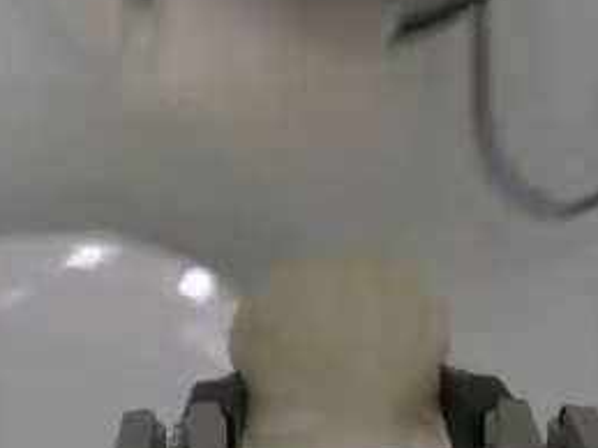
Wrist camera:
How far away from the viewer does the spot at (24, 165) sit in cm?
43.0 centimeters, roughly.

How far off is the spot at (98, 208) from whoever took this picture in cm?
That's 43.9 centimeters.

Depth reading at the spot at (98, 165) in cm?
Looks like 43.9 centimeters.

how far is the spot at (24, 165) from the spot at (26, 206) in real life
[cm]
I'd say 2.3 centimeters.

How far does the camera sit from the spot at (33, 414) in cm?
Looks like 42.2 centimeters.

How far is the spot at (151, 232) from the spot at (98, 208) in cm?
3.3 centimeters or so.

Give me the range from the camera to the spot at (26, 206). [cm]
The camera is 43.0 centimeters from the spot at (26, 206).

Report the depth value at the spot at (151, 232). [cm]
The camera is 44.7 centimeters from the spot at (151, 232).

